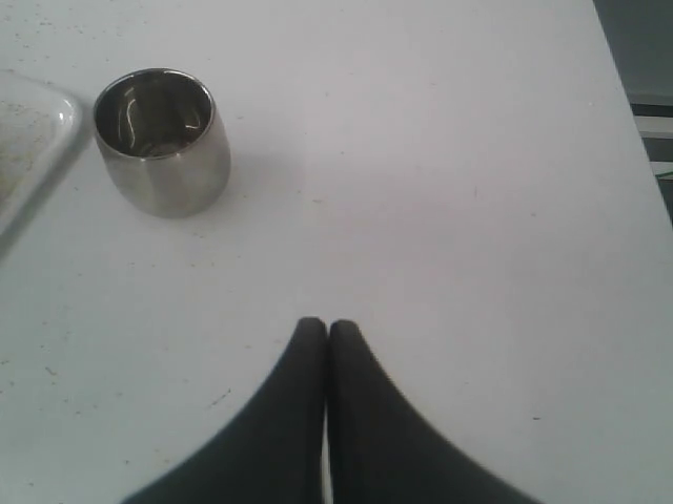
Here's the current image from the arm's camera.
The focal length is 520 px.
**which one closer to camera, the spot at (x=643, y=331) or the spot at (x=542, y=34)?**
The spot at (x=643, y=331) is nearer the lens.

**What's the z-distance of the cup at (x=162, y=142) from the camera? [inches]**
The depth is 15.6 inches.

**I want the one farther from the camera, the spot at (x=539, y=201) or the spot at (x=37, y=301).**
I think the spot at (x=539, y=201).

**Now find how far the spot at (x=643, y=331) is from the cup at (x=162, y=142). [inches]**
The distance is about 14.4 inches.

**From this vantage point, how far off is the spot at (x=551, y=324)? [inches]**
The depth is 13.9 inches.

**What's the camera's distance to the spot at (x=93, y=70)? [inches]**
Roughly 18.2 inches.

**Tell me the distance from the viewpoint to the spot at (x=197, y=95). [inches]**
Its depth is about 13.7 inches.

**how far away is the spot at (x=551, y=324) from the spot at (x=93, y=70)
[inches]**
roughly 16.9 inches

